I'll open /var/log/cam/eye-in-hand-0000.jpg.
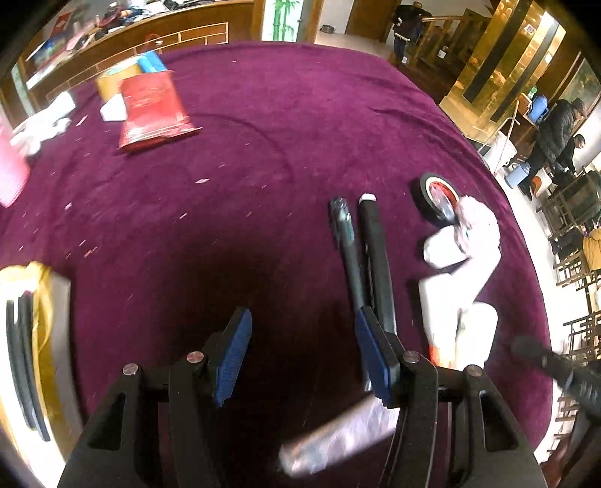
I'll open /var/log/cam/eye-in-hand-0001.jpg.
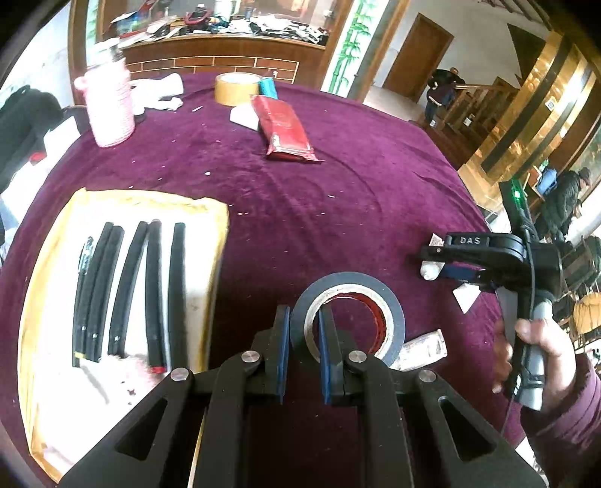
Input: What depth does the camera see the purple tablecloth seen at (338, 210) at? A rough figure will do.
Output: 29 cm.
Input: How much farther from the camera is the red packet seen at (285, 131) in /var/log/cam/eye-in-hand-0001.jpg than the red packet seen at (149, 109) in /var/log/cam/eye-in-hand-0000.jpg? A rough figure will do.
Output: 13 cm.
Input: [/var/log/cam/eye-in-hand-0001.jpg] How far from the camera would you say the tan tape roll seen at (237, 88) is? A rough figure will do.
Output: 35 cm.
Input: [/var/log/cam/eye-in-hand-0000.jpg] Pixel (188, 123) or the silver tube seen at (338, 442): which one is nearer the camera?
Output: The silver tube seen at (338, 442).
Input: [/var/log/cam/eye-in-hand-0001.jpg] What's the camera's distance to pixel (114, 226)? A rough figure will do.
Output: 18 cm.
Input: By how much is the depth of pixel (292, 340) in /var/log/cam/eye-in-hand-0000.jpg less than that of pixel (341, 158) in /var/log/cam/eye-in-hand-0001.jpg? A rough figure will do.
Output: 22 cm.
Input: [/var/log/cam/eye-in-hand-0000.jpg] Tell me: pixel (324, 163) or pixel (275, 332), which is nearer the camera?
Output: Pixel (275, 332).
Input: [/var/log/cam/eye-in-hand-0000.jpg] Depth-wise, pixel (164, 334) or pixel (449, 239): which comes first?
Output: Pixel (164, 334).
